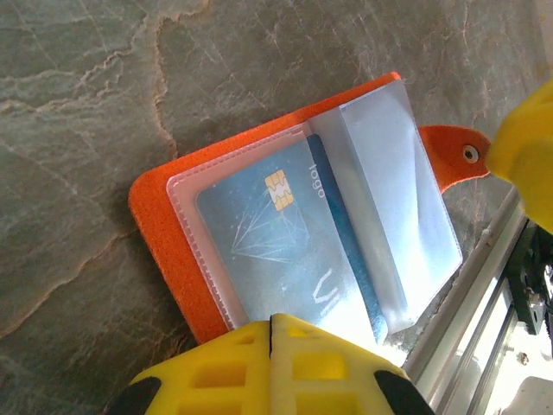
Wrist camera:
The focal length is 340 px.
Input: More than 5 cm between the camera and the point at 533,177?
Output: yep
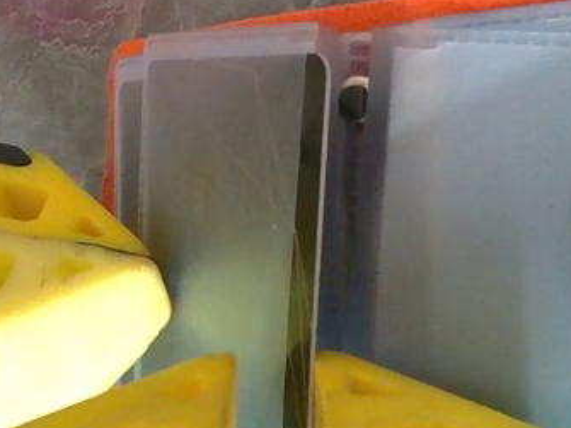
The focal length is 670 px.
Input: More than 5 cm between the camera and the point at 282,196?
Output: yep
